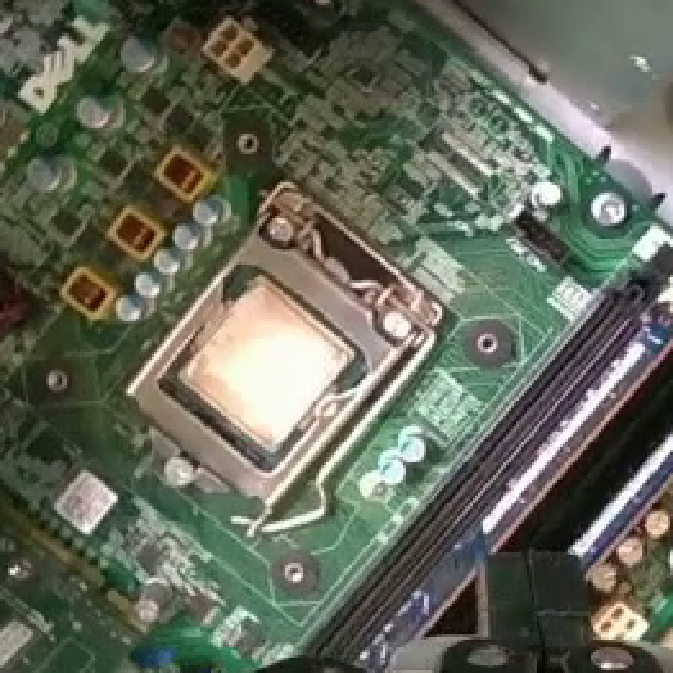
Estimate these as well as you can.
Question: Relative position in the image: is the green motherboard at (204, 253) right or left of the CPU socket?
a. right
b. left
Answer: b

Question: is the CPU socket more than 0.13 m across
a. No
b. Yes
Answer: a

